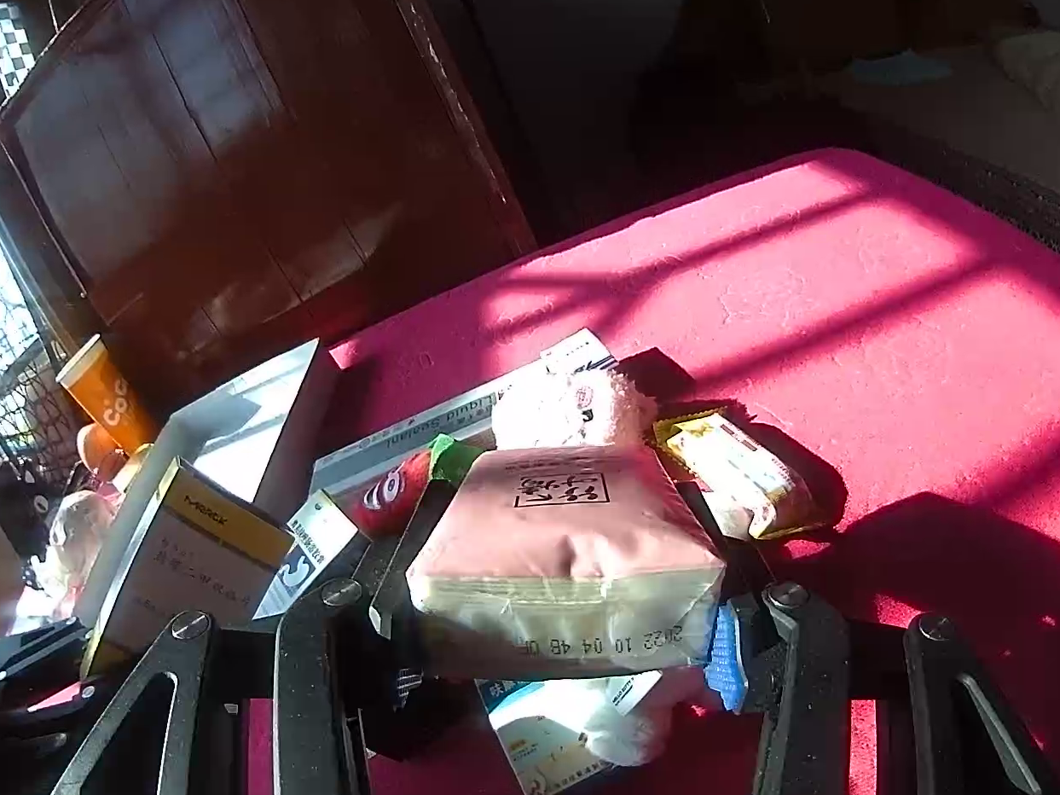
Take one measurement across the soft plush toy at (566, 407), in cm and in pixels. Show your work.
Real size ≈ 8.0 cm
Opposite edges: (493, 411), (656, 404)
Size in pixels = √((656 − 493)² + (411 − 404)²) = 163 px
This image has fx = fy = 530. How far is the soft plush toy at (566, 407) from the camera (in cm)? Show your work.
Depth = focal length × real size / size in pixels = 530 × 8.0 / 163 = 26.0 cm
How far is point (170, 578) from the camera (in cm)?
14.8
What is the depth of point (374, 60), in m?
0.400
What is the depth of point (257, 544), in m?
0.174
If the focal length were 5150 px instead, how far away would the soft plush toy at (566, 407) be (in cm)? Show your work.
Depth = focal length × real size / size in pixels = 5150 × 8.0 / 163 = 252.8 cm
